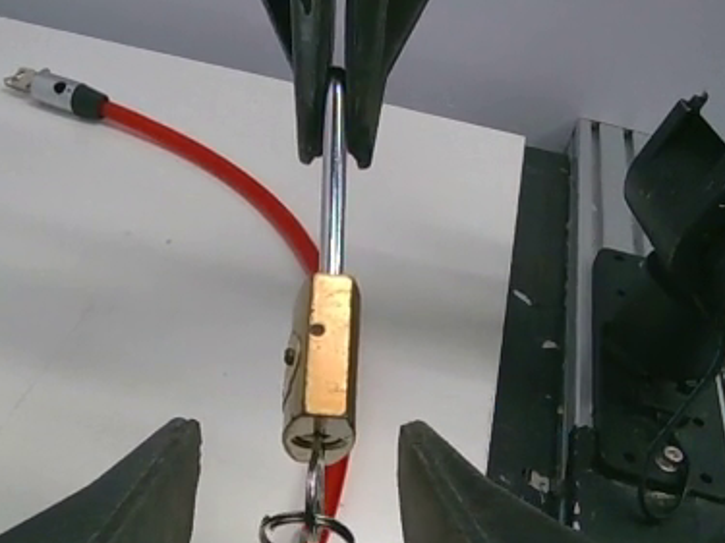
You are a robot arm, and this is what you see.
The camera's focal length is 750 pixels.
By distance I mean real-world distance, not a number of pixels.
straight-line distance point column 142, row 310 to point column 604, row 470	27.0 centimetres.
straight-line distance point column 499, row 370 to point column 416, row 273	8.6 centimetres.
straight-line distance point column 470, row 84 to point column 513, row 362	33.7 centimetres.
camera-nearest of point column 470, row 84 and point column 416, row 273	Point column 416, row 273.
